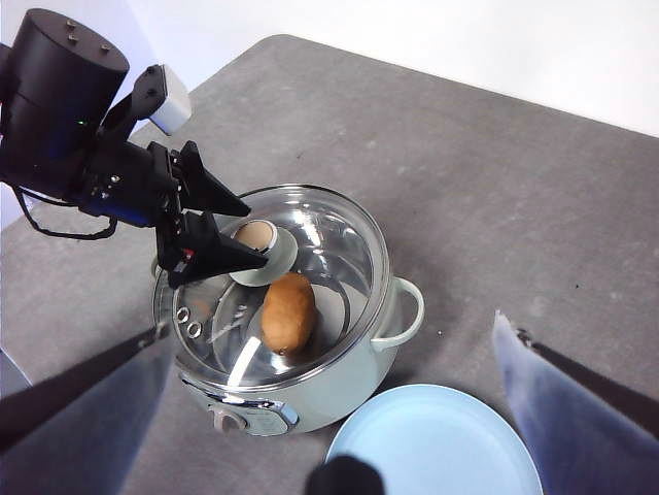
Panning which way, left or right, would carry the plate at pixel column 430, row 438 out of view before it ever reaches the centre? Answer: left
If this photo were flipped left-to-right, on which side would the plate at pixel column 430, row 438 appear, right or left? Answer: left
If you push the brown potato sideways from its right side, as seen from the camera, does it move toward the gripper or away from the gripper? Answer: away from the gripper
